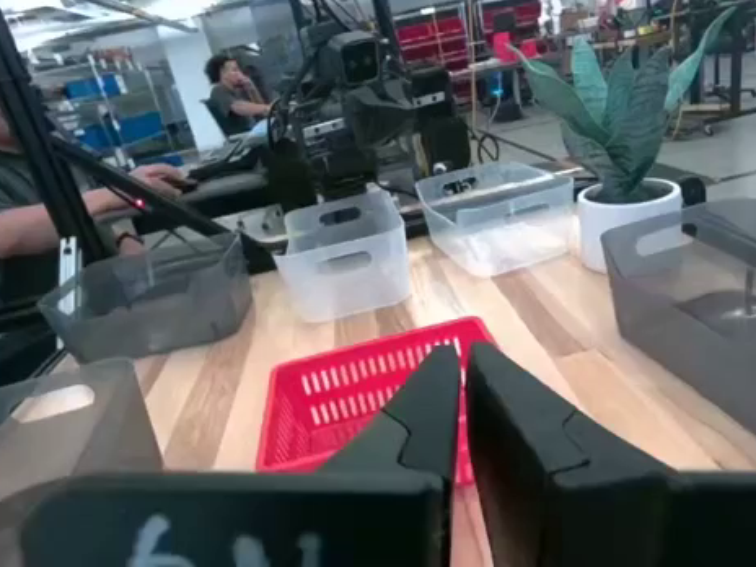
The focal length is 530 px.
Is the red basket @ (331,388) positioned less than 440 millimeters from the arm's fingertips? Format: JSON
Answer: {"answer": true}
